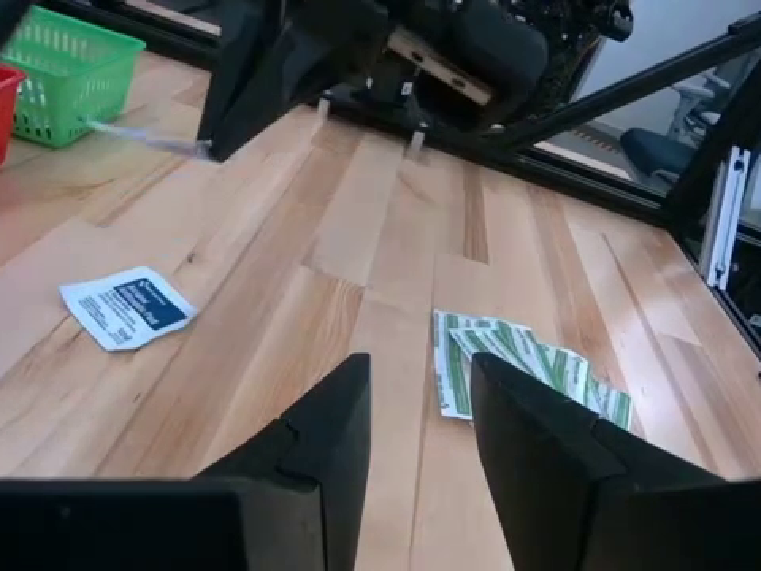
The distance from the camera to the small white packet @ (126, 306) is 0.25m.
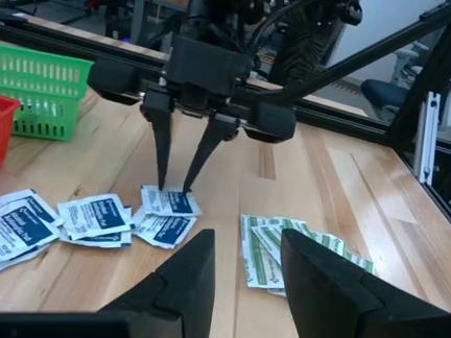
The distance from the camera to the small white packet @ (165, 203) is 0.31m.
